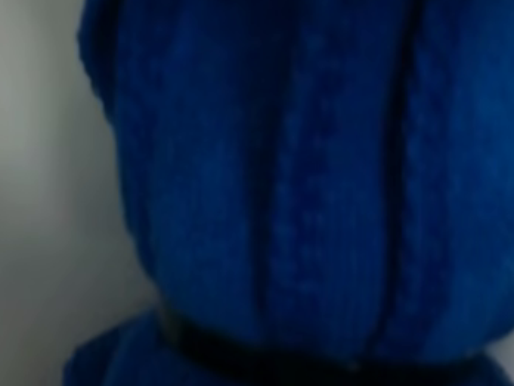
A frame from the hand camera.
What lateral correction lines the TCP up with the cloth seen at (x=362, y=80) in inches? right: 0.4
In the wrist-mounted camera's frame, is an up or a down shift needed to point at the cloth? up
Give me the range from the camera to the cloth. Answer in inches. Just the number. 3.5
